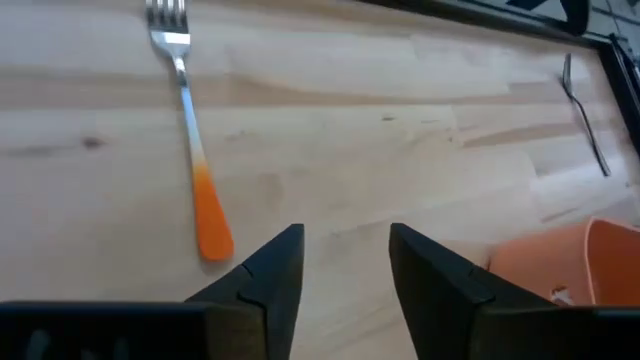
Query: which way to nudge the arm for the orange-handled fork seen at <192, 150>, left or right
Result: left
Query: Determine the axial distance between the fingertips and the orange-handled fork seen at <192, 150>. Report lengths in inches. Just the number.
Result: 2.9
